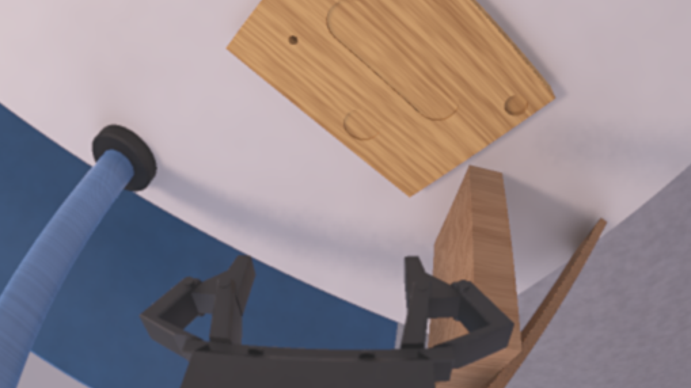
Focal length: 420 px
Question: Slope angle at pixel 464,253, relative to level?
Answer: 90°.

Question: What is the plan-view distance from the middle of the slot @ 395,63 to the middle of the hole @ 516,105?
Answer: 0.102 meters.

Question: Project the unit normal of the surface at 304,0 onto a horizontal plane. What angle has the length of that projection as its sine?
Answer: 0°.

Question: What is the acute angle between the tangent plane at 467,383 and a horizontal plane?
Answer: 0°.

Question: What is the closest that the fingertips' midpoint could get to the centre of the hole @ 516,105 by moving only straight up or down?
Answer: 0.111 meters.

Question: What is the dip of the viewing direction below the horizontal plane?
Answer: 45°.

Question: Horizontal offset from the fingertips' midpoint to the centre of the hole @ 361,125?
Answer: 0.064 meters.

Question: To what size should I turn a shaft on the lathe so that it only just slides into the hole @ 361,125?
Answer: 0.032 meters.

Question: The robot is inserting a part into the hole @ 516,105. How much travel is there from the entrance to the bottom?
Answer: 0.007 meters.

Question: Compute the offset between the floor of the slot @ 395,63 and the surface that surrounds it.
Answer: 0.003 meters.

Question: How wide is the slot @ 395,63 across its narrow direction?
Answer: 0.036 meters.

